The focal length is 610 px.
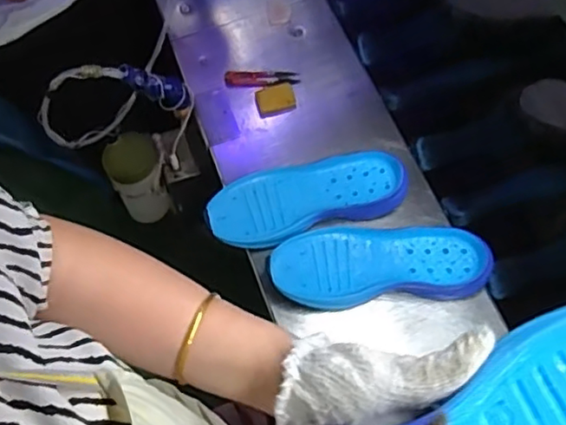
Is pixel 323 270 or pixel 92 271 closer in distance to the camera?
pixel 92 271

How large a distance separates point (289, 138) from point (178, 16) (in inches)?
11.21

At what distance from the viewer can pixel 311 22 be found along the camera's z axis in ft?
3.00

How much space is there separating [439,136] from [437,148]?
17 millimetres

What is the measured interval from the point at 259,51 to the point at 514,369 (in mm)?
667

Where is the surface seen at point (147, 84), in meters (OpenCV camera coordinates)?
(-0.166, -0.157, 0.738)

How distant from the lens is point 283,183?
2.501ft

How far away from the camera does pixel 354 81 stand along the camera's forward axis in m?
0.87

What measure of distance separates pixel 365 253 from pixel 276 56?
0.33 m

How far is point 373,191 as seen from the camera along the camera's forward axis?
2.467ft

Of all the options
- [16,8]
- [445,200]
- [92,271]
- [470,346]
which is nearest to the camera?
[470,346]

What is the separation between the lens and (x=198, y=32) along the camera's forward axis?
913mm

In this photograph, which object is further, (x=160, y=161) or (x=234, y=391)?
(x=160, y=161)

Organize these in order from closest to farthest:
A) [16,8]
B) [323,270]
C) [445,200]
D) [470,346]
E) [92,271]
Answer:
[470,346]
[92,271]
[323,270]
[445,200]
[16,8]

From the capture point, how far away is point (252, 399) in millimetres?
384

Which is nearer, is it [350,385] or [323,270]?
[350,385]

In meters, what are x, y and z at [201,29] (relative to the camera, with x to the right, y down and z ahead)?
(-0.123, -0.276, 0.917)

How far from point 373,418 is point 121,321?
0.16 metres

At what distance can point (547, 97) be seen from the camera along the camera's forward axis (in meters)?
0.75

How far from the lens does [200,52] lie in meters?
0.89

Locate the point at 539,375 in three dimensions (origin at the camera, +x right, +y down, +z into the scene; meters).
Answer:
(0.124, 0.079, 0.316)

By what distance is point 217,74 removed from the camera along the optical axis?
2.844ft

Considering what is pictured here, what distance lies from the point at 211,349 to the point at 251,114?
0.50 meters
